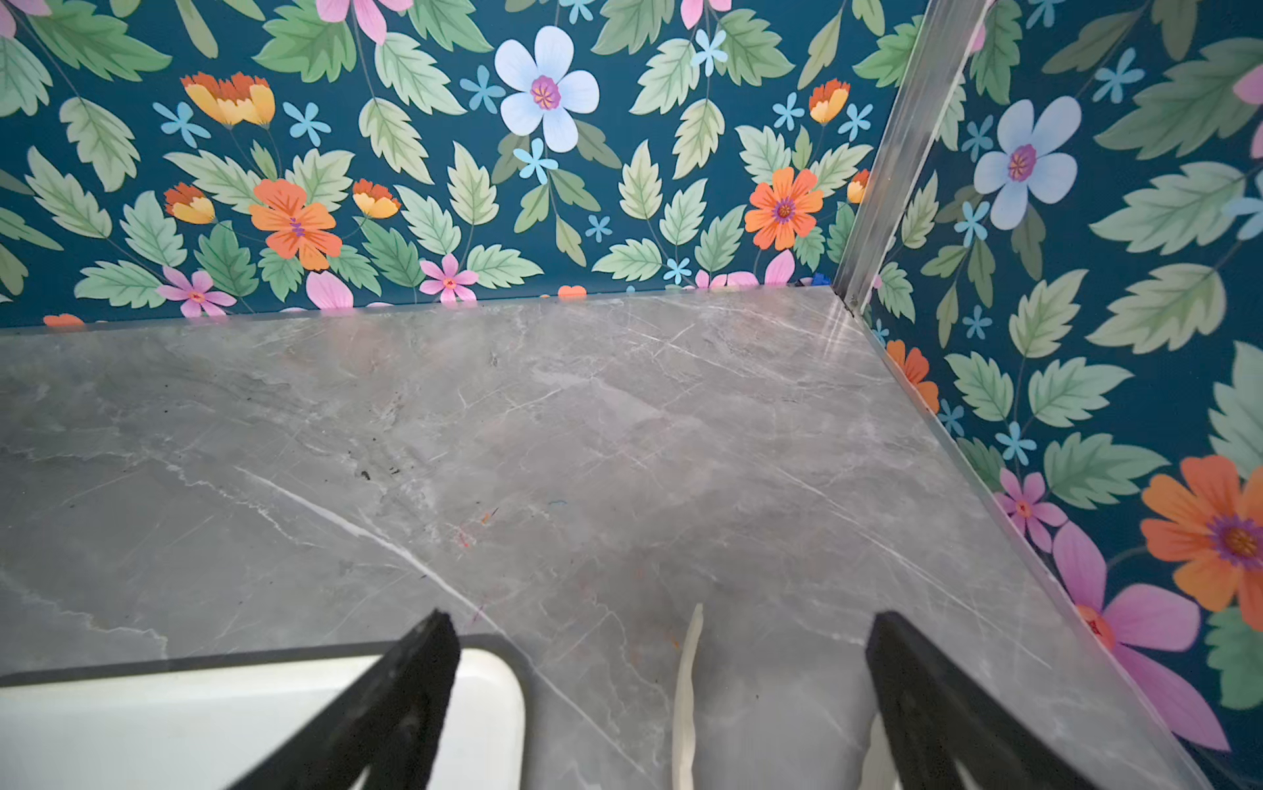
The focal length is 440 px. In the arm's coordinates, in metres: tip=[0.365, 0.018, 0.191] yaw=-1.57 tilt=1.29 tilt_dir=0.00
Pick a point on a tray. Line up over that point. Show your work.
Tray: pixel (205, 718)
Going straight down, the gripper lands at: (656, 782)
Gap right in the picture ~ -0.227 m
Gap up in the picture ~ 0.024 m
Picture right, in the arm's axes = (cos(yaw), sin(yaw)) = (cos(-1.57), sin(-1.57)) = (0.001, -1.000)
Picture up, in the arm's axes = (-sin(yaw), cos(yaw)) = (1.000, 0.001)
Move = gap right * picture right + gap up * picture up = -0.227 * (0.001, -1.000) + 0.024 * (1.000, 0.001) = (0.024, 0.227) m
Goal = tip + move = (0.365, 0.018) + (0.024, 0.227) = (0.389, 0.245) m
Distance to move = sqrt(0.024**2 + 0.227**2) = 0.228 m
Already lined up (within 0.02 m)? 0.228 >= 0.02, so no
